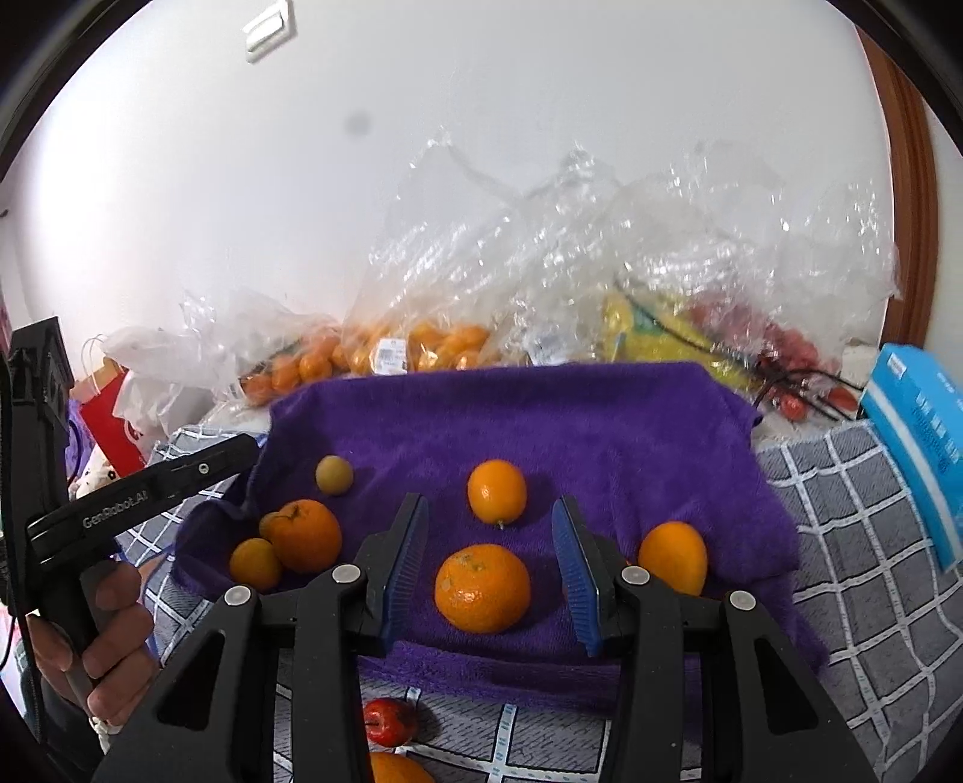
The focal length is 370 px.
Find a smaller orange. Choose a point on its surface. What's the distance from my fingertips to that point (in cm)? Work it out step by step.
Where the fingertips would meet: pixel (491, 513), depth ~ 12.9 cm
Smaller orange: pixel (497, 491), depth ~ 18.9 cm
Forward = object depth - fingertip depth = 18.9 - 12.9 = 6.0 cm
Right of the fingertips ~ 0.4 cm
Down from the fingertips ~ 0.5 cm
Straight-line distance = sqrt(forward**2 + right**2 + down**2) = sqrt(6.0**2 + 0.4**2 + 0.5**2) = 6.0 cm
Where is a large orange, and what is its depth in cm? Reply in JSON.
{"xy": [482, 588], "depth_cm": 13.8}
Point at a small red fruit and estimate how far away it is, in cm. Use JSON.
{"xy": [392, 720], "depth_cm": 10.5}
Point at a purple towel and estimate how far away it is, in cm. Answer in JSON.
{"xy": [542, 422], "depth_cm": 26.3}
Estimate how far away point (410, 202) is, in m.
0.296
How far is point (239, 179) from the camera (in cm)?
36.3
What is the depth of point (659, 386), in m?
0.236
